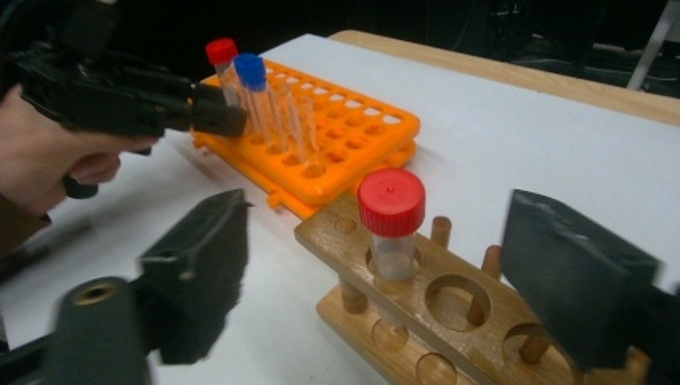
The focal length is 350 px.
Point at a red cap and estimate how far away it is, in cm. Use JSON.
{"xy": [390, 188], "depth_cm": 10.6}
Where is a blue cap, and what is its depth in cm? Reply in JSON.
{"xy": [249, 63], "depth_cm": 23.3}
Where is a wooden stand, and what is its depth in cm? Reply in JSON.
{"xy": [470, 339], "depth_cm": 11.6}
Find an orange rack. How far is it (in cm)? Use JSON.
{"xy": [366, 130], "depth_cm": 28.8}
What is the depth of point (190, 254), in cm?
6.4
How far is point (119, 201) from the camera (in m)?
0.328
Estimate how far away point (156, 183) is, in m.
0.341
